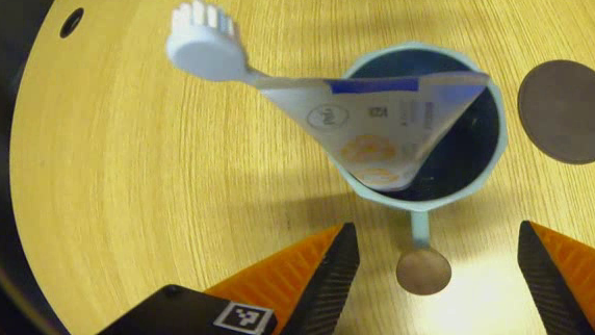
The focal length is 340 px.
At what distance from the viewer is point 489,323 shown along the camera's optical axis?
0.634ft

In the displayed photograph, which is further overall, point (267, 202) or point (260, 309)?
point (267, 202)

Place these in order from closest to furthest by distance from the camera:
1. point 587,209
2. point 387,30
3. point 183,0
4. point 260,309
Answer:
point 260,309 → point 587,209 → point 387,30 → point 183,0

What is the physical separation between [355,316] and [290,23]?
287 mm

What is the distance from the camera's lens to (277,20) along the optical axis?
297 mm

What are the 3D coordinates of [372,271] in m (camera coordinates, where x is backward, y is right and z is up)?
(-0.226, 0.047, -0.085)

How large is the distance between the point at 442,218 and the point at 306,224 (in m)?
0.098

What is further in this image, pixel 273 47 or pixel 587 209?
pixel 273 47

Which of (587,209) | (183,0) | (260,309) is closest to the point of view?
(260,309)

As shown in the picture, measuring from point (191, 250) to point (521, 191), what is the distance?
26.5cm

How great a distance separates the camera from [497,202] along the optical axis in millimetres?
205

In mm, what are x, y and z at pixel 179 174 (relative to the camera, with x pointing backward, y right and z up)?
(-285, -107, -11)

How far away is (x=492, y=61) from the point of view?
0.222 m

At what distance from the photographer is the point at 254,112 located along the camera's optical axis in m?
0.272

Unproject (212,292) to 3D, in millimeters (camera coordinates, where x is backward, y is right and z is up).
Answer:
(-111, -35, -51)

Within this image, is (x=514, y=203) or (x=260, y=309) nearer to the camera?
(x=260, y=309)

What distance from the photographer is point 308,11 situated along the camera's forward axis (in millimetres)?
286

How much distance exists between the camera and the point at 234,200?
0.261 metres

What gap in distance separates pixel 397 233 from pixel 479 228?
5.8 cm

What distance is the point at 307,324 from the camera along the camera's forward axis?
0.314 ft

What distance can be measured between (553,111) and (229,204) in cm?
27.1

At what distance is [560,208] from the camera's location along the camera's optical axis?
18.7 centimetres

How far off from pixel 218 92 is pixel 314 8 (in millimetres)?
126
